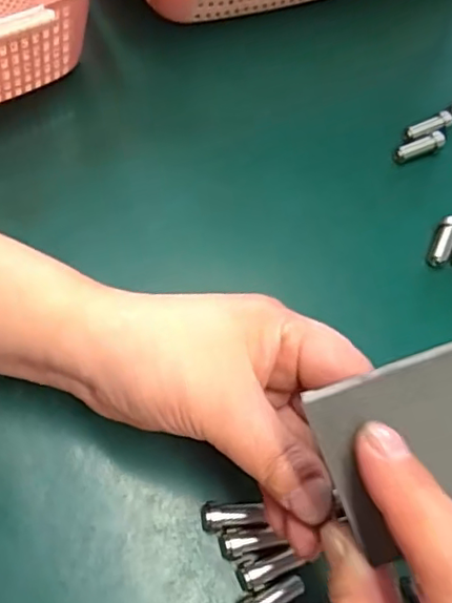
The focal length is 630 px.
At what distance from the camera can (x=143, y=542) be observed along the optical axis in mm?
257

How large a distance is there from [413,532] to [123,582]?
0.131m

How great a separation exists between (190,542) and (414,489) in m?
0.120

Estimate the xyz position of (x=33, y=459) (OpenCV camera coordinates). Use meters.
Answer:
(-0.084, 0.068, 0.264)

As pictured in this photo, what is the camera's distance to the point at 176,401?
223 mm

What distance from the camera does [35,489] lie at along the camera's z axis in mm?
258

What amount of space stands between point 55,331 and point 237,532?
10.9 centimetres

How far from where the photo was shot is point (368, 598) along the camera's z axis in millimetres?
189

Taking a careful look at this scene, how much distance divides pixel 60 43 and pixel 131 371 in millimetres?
198

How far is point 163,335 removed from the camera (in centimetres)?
22.8

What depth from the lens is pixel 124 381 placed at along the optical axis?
0.225 metres

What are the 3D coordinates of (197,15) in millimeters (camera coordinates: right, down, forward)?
(-19, -173, 381)

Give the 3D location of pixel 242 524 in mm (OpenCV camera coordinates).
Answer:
(5, 90, 260)

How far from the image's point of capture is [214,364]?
22.3 cm

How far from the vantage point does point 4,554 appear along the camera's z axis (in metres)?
0.245

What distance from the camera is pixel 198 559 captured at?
25.9 cm
